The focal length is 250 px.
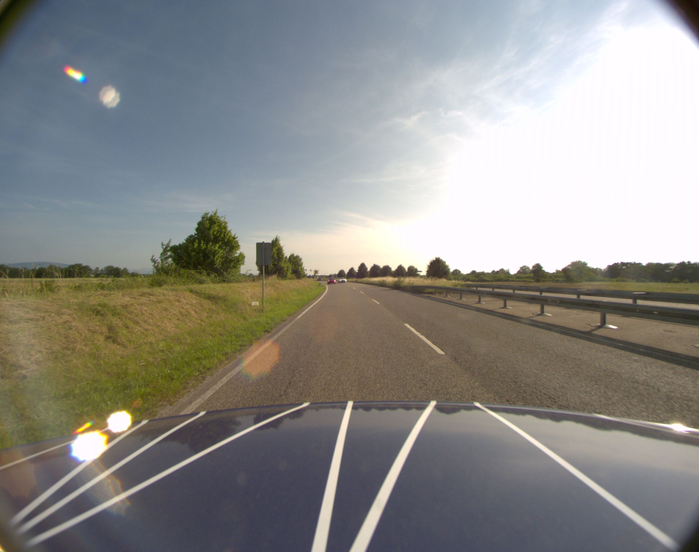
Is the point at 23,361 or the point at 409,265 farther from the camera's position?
the point at 409,265

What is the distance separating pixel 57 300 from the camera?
6.08 metres

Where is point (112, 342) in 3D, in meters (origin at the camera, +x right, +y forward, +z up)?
(-4.62, 4.76, -1.24)

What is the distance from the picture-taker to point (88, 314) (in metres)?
4.94

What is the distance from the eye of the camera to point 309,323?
8.99 meters

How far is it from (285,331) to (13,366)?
5079mm

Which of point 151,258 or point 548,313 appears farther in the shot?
point 151,258

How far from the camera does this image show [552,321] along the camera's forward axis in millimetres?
8097

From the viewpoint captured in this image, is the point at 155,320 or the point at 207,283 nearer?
the point at 155,320

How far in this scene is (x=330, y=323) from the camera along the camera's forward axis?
29.1 feet

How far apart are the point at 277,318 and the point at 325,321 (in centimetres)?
175

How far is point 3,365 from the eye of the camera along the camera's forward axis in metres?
3.29

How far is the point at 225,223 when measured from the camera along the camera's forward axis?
1527 cm

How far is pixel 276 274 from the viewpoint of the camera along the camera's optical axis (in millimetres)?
30623

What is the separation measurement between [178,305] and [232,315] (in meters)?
1.87

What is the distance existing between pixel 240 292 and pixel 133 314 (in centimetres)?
606

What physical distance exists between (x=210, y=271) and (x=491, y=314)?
16.4 metres

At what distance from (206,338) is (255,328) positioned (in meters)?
1.57

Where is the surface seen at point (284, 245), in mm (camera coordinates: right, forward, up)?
(-8695, 32329, 4372)

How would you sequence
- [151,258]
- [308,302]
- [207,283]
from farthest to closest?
[151,258], [308,302], [207,283]

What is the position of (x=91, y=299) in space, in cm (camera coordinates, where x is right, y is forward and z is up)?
(-684, 647, -55)

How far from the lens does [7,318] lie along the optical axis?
410 cm

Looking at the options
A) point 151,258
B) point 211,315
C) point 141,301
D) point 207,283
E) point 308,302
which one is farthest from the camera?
point 151,258
